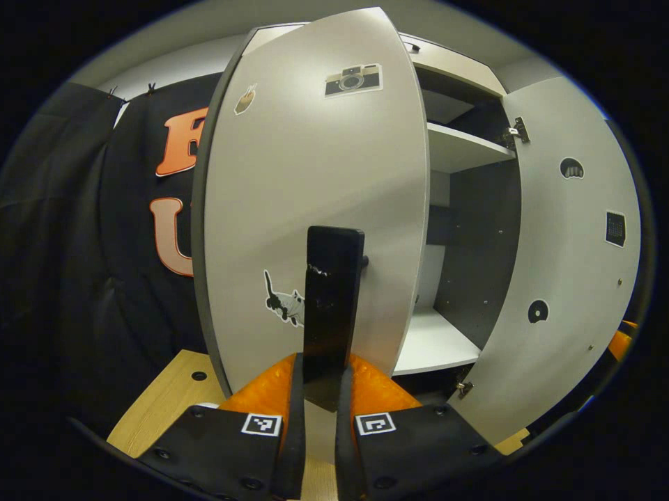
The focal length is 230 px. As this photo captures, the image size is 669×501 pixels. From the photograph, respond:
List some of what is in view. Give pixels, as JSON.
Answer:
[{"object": "inner shelves", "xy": [470, 147]}]

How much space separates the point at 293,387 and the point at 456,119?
282 millimetres

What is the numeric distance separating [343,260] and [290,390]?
7.2cm

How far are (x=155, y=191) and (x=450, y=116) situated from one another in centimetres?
38.8

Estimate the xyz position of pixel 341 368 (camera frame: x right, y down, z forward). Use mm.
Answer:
(5, 67, 98)

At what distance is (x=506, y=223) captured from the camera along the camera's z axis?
0.14 metres

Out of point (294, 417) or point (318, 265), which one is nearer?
point (294, 417)

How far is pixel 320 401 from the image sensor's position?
0.10 meters

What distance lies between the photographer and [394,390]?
8.0 cm

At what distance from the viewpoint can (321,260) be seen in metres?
0.10

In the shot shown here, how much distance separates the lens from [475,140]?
0.342 feet

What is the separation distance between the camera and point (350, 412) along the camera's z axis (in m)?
0.07

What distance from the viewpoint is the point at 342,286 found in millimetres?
95

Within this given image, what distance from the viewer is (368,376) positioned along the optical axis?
3.60 inches

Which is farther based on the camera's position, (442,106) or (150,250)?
(150,250)

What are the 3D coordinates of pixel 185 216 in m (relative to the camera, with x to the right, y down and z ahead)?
(-0.201, -0.054, 0.250)

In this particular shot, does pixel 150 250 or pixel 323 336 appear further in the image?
pixel 150 250
